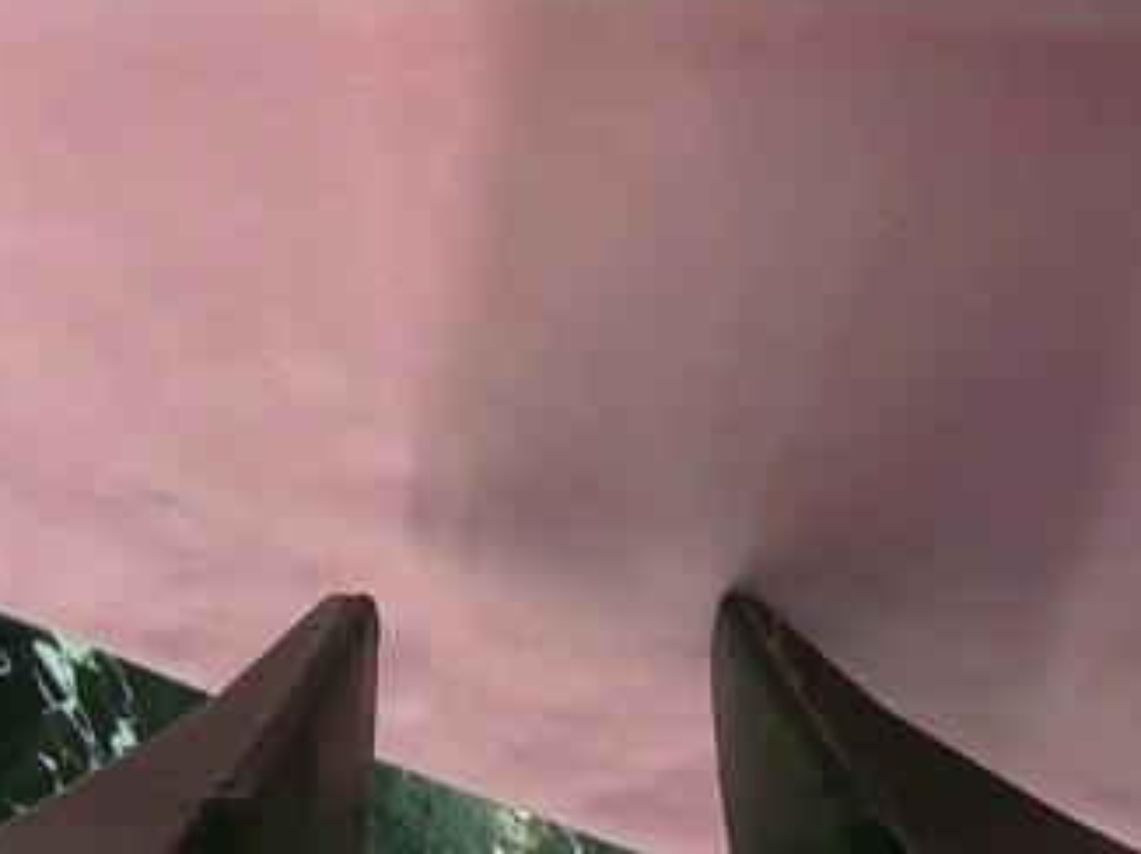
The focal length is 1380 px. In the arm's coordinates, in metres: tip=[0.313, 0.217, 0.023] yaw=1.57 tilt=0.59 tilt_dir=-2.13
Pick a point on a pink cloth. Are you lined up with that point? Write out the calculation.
Pink cloth: at (957, 120)
Where the gripper would land: (591, 570)
Error right in the image ≈ 0.034 m
Error up in the image ≈ 0.059 m
Image right, in the arm's axes = (cos(yaw), sin(yaw)) = (cos(1.57), sin(1.57)) = (0.001, 1.000)
Image up, in the arm's axes = (-sin(yaw), cos(yaw)) = (-1.000, 0.001)
Move = error right * image right + error up * image up = 0.034 * (0.001, 1.000) + 0.059 * (-1.000, 0.001) = (-0.059, 0.034) m
Goal = tip + move = (0.313, 0.217) + (-0.059, 0.034) = (0.254, 0.251) m
Distance to move = sqrt((-0.059)^2 + 0.034^2) = 0.068 m
Lined up (within 0.02 m)? 0.068 >= 0.02, so no
